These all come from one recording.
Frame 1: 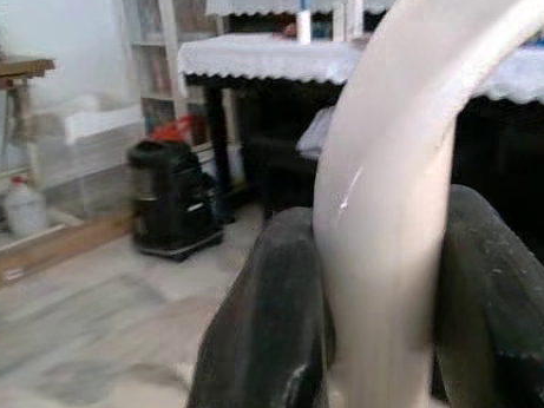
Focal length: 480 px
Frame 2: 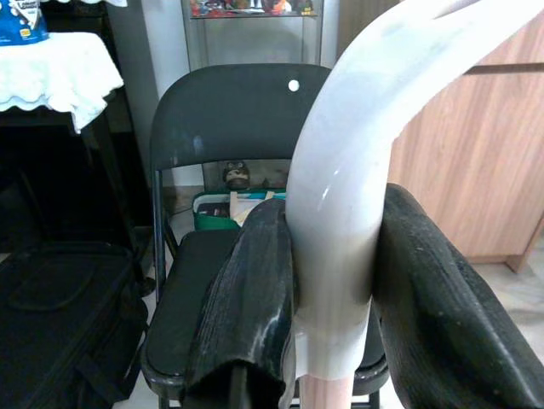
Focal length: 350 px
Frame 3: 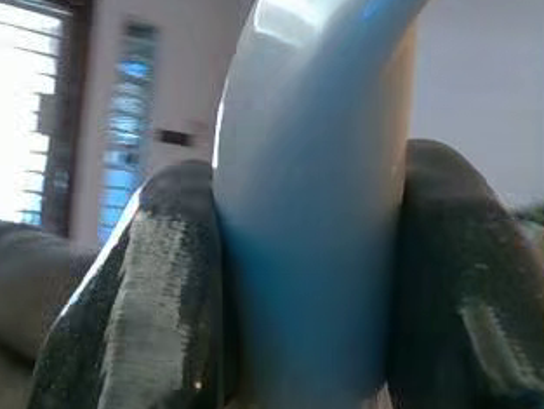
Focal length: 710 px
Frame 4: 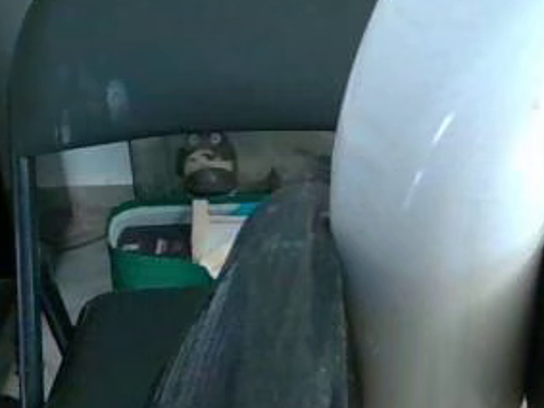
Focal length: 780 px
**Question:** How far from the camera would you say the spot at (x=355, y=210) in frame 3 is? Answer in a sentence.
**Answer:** The range from the camera to the spot at (x=355, y=210) in frame 3 is 2.8 inches.

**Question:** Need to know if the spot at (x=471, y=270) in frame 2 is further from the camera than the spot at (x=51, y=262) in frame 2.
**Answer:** no

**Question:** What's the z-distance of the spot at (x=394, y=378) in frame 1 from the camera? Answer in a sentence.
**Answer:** The distance between the lens and the spot at (x=394, y=378) in frame 1 is 3.3 inches.

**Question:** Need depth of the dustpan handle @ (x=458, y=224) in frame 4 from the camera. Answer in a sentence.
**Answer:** From where the picture was taken, the dustpan handle @ (x=458, y=224) in frame 4 is about 2.7 inches away.

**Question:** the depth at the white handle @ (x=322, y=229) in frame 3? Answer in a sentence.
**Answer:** The white handle @ (x=322, y=229) in frame 3 sits 2.8 inches from the camera.

